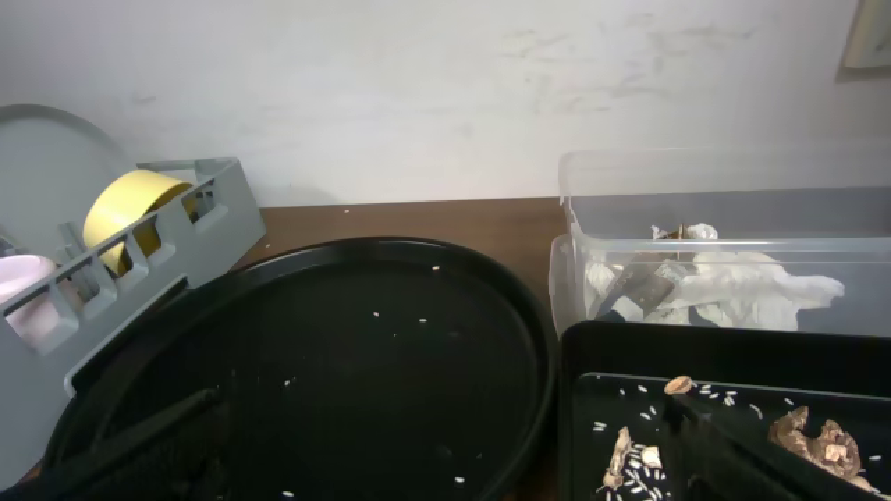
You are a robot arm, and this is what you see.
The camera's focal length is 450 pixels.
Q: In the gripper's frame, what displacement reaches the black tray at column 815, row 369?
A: 23.6 centimeters right, then 11.6 centimeters down, then 15.7 centimeters forward
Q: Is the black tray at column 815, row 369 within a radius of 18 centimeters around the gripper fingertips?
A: no
